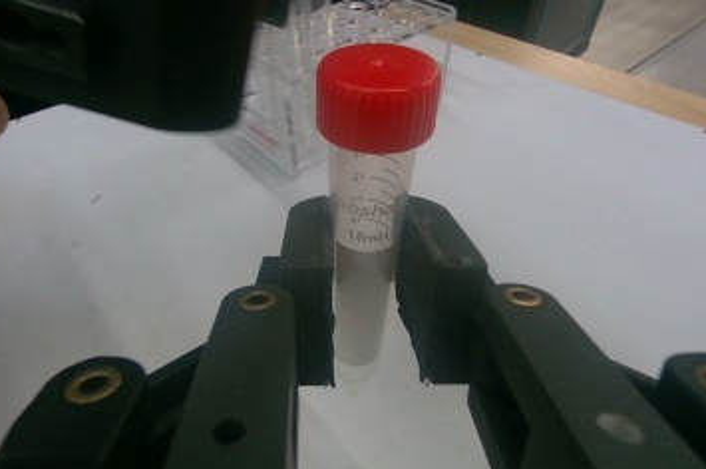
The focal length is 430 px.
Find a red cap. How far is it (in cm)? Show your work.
Position in the image: (378, 78)
Opposite edges: (319, 98), (438, 98)
Span in the image = 438 - 319 = 119 px
Real span ≈ 1.7 cm
Distance = focal length × real span / span in the image = 430 × 1.7 / 119 = 6.1 cm
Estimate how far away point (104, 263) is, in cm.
25.0
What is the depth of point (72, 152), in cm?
33.0
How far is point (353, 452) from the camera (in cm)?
17.4
